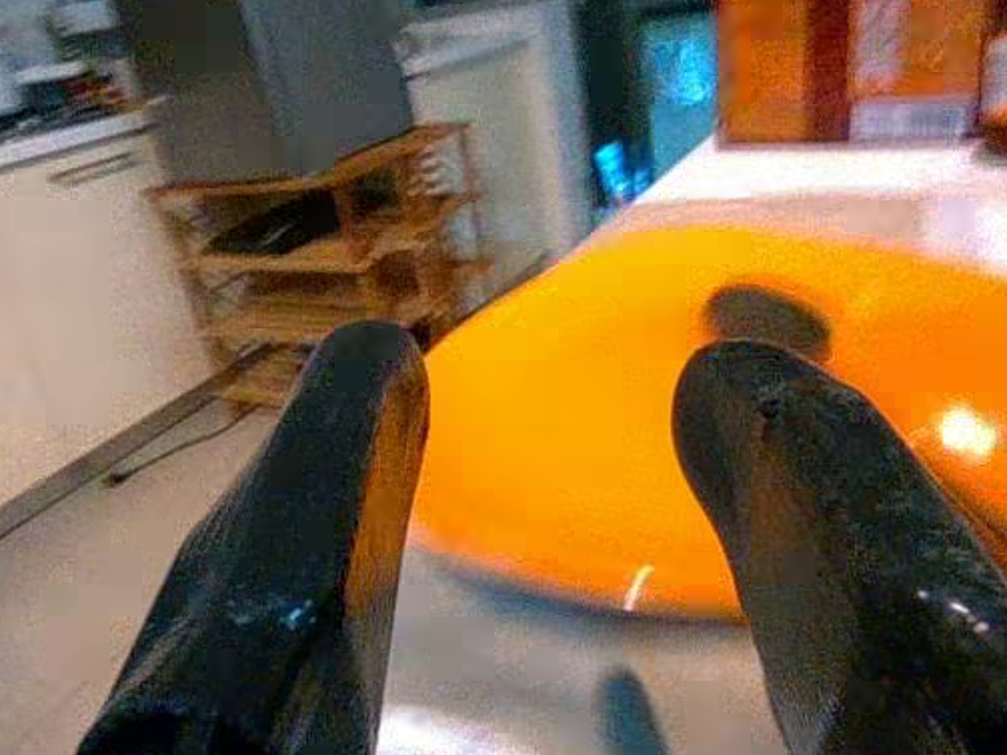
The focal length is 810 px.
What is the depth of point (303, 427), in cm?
7.3
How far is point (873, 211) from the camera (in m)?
0.437
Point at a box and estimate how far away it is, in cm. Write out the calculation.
Pixel: (781, 13)
Endpoints: (719, 51), (845, 51)
Apparent span = 845 − 719 = 126 px
True span ≈ 8.1 cm
Depth = focal length × true span / apparent span = 810 × 8.1 / 126 = 52.1 cm
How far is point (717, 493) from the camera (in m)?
0.093
